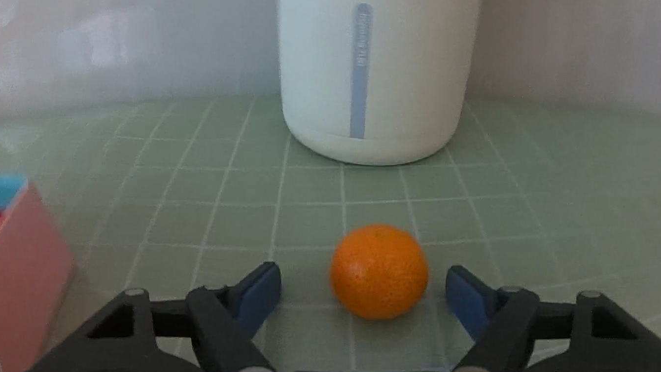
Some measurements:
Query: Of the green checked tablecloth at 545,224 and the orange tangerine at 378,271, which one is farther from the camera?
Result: The green checked tablecloth
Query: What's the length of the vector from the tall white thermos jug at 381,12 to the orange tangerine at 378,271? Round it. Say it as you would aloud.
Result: Five inches
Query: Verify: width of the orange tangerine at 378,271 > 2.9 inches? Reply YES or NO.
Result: NO
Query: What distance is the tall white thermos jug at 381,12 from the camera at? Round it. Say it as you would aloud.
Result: Seven inches
